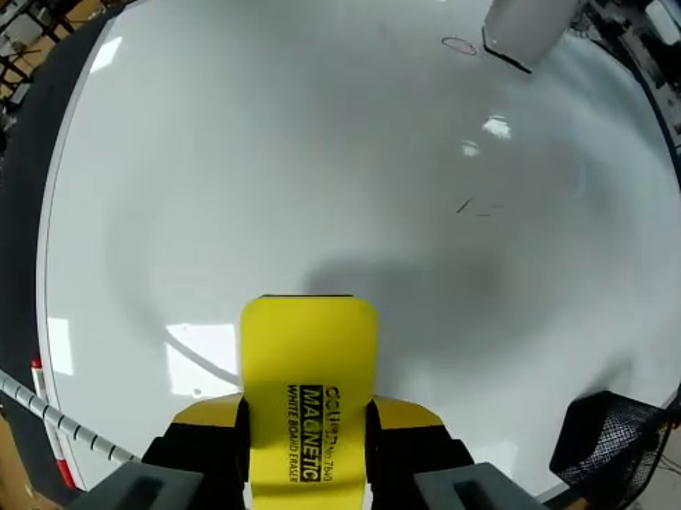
What's the camera's distance to the eraser near <311, 398>, in centimetres? Format: JSON Answer: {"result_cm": 8.9}
The surface at <217, 45> is further than the surface at <90, 405> by how much, in centimetres? Format: JSON Answer: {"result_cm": 4.4}
is the camera less than 7 centimetres away from the surface at <229, 287>
Format: JSON Answer: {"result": false}
am i right that the surface at <344, 334> is further from camera than the surface at <372, 251>
Format: JSON Answer: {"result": false}
Not the pixel distance, the real one: how far is the eraser near <311, 398> from the surface at <309, 142>, in centimetres? Format: JSON Answer: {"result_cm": 15.0}
